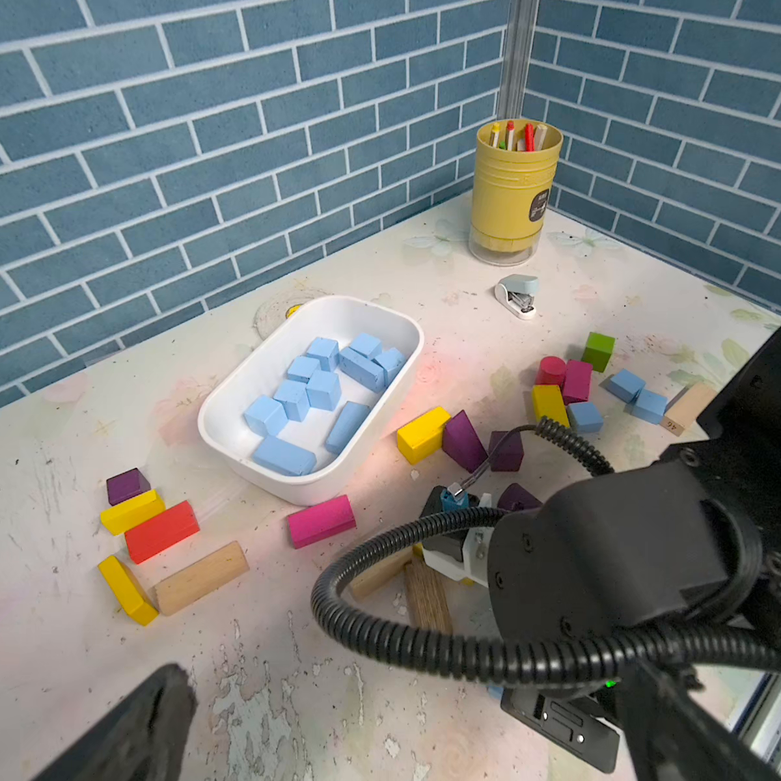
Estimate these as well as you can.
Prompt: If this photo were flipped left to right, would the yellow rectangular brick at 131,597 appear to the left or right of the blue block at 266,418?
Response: right

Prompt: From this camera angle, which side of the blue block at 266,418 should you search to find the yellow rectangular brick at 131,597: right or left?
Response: left

